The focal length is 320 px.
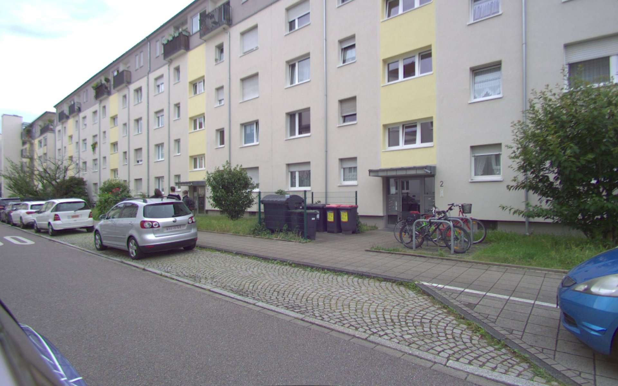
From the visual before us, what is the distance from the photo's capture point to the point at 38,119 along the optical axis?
5572 cm

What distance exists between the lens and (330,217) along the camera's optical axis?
12058 millimetres

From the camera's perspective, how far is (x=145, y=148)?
2860 centimetres

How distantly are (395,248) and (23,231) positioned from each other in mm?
19830

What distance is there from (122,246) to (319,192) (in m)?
9.20

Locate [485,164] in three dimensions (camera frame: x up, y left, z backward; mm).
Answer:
(943, -6523, -11552)

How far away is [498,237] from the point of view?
934 cm

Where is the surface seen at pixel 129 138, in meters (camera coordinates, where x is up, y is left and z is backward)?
(4.97, 16.84, -30.95)

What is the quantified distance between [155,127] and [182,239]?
22.2m

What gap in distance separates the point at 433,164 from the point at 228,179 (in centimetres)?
895

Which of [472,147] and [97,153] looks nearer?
[472,147]

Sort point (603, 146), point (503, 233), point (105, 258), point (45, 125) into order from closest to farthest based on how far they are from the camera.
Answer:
point (603, 146) → point (105, 258) → point (503, 233) → point (45, 125)

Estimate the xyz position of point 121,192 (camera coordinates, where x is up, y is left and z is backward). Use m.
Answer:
(-0.02, 14.75, -25.87)

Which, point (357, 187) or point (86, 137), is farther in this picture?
point (86, 137)

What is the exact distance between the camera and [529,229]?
1041cm

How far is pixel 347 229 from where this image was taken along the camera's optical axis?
11.6 metres

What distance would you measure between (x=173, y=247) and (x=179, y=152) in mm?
18776

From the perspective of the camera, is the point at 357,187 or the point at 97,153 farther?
the point at 97,153

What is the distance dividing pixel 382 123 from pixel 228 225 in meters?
7.67

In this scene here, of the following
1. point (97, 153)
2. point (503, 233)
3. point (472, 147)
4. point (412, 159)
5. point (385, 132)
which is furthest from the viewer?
point (97, 153)

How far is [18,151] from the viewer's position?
5882 centimetres

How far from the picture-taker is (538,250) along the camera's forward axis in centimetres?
696

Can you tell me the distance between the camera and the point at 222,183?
15805 mm
